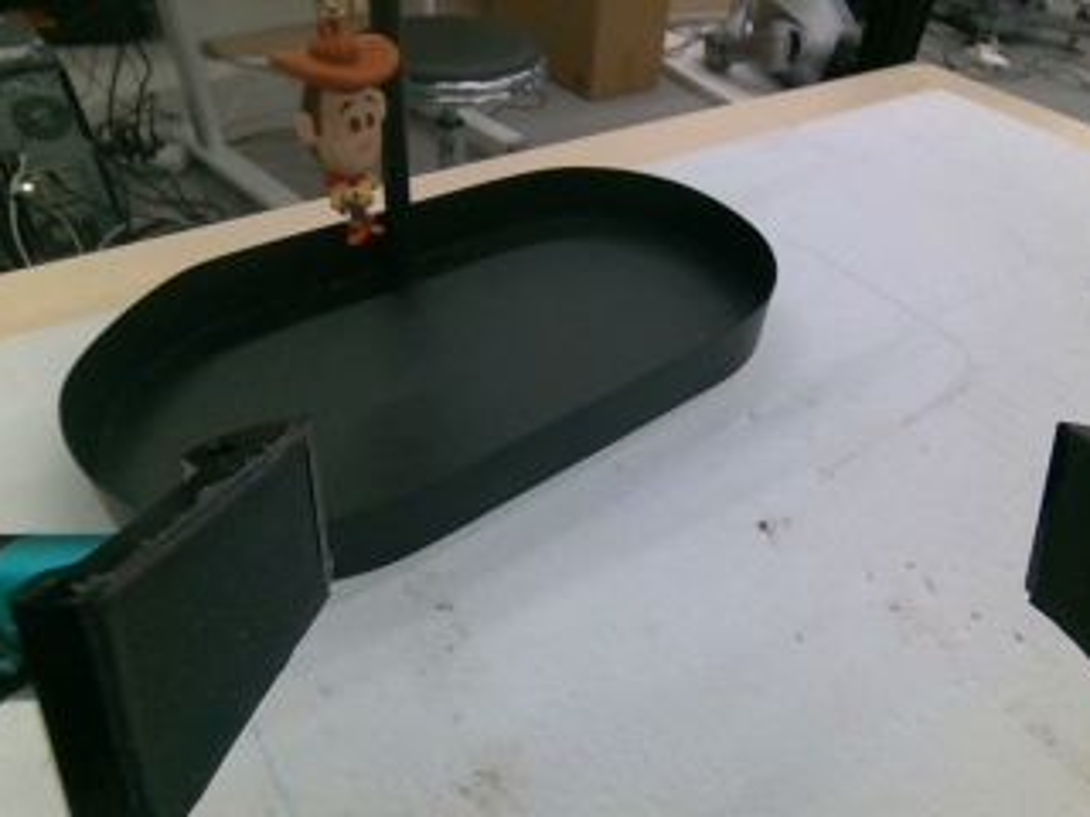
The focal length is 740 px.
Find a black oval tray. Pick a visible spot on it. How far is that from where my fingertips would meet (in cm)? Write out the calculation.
Where the fingertips would meet: at (666, 457), depth ≈ 11.4 cm
Black oval tray: at (475, 352), depth ≈ 32.1 cm
Ahead = object depth - fingertip depth = 32.1 - 11.4 = 20.7 cm
Right of the fingertips ≈ -6.5 cm
Down from the fingertips ≈ -3.2 cm
Distance = sqrt(ahead^2 + right^2 + down^2) = sqrt(20.7^2 + (-6.5)^2 + (-3.2)^2) = 21.9 cm
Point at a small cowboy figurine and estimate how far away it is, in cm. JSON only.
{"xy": [345, 62], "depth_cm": 23.9}
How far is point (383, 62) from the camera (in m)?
0.24
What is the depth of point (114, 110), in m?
1.76
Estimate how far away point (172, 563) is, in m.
0.06
